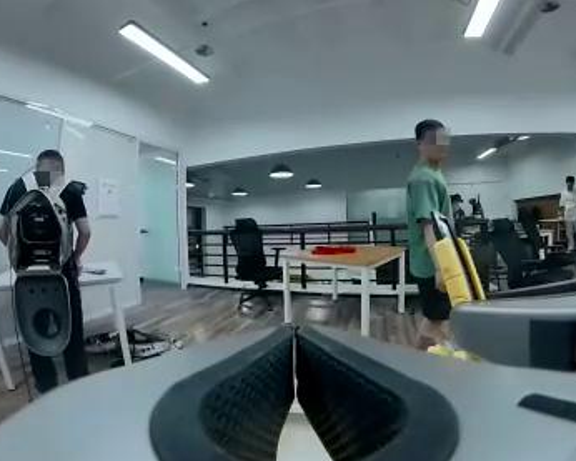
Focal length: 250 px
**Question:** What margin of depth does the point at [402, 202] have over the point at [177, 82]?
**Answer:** about 1.34 m

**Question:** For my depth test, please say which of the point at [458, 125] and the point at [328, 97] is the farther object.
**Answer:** the point at [328, 97]

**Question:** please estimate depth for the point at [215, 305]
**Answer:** about 3.44 m

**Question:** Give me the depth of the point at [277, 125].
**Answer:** about 3.82 m

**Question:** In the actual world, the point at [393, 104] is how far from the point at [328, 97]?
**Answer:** about 0.99 m

